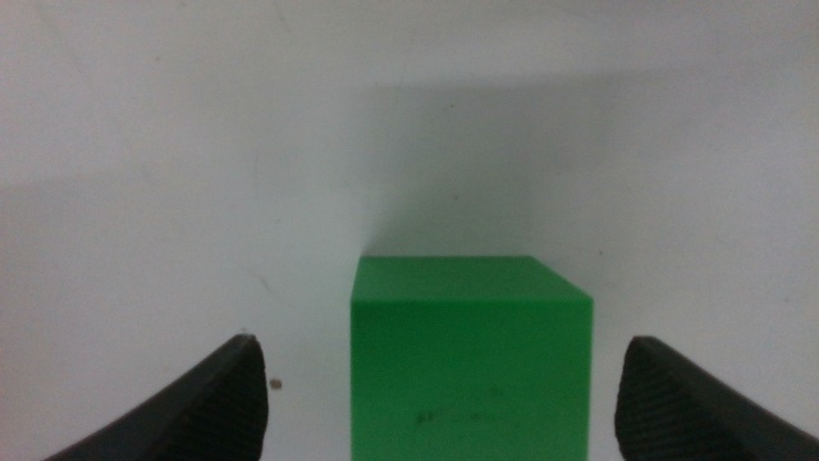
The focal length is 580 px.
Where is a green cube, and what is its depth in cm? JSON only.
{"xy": [474, 324], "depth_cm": 12.0}
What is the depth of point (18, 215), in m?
0.157
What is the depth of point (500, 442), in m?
0.125
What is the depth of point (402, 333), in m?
0.119
